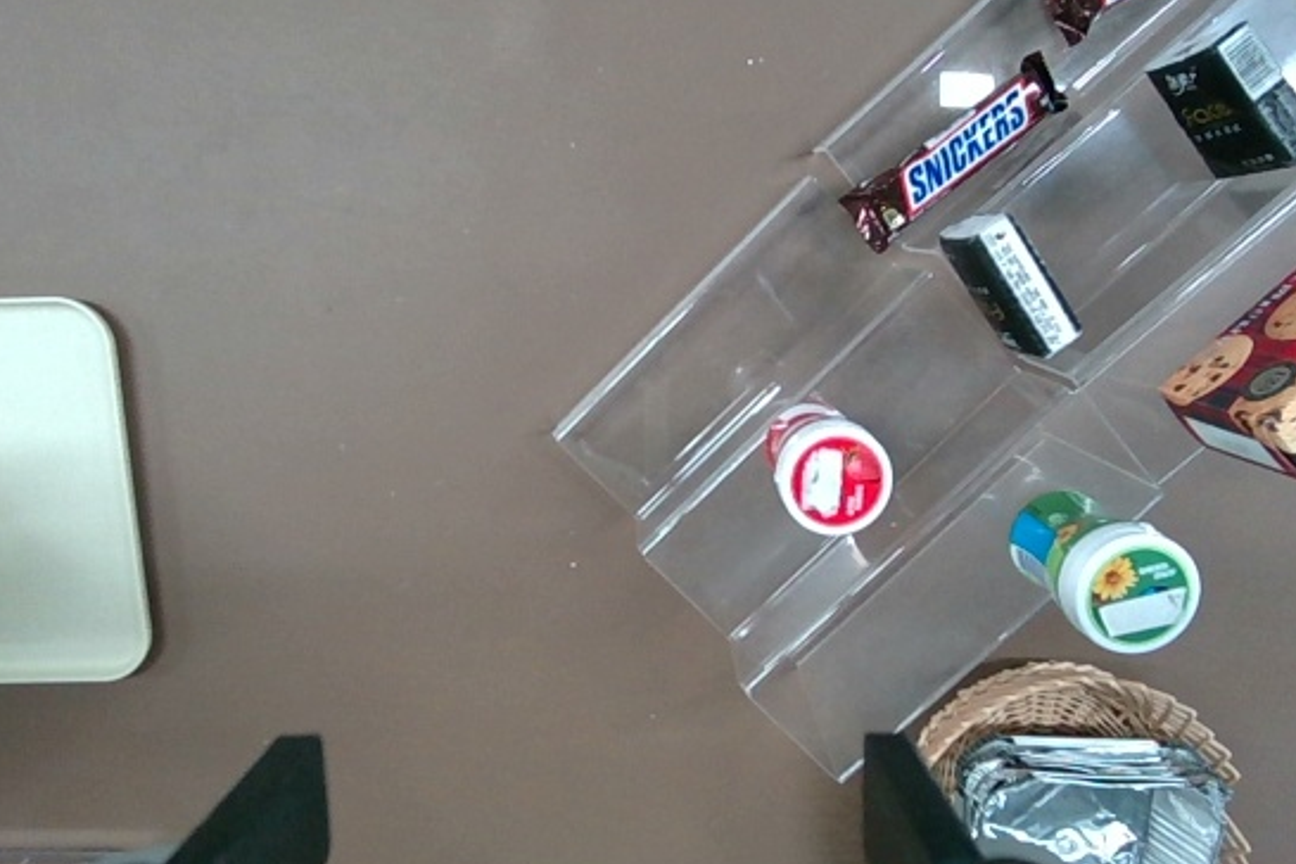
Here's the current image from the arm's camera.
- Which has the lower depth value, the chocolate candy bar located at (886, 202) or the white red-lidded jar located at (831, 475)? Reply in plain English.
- Comparing how far the chocolate candy bar located at (886, 202) and the white red-lidded jar located at (831, 475) are from the camera, the nearer is the white red-lidded jar.
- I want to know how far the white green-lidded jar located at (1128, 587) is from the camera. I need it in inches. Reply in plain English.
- The depth at the white green-lidded jar located at (1128, 587) is 15 in.
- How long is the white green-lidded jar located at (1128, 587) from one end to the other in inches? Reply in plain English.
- The physical length of the white green-lidded jar located at (1128, 587) comes to roughly 3 in.
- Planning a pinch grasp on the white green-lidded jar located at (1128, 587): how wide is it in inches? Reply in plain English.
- For the white green-lidded jar located at (1128, 587), the width is 2 in.
